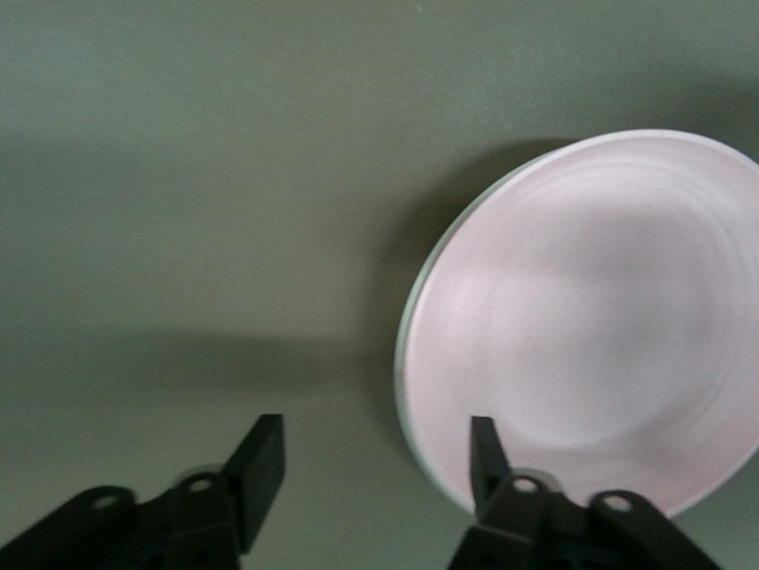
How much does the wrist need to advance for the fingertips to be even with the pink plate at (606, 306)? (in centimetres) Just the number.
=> 7.9
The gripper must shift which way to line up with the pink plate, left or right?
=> right
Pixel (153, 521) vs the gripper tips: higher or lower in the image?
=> lower
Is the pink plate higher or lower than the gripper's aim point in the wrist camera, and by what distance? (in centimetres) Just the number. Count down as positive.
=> -3.9
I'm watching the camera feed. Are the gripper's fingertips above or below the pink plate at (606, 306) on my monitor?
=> below
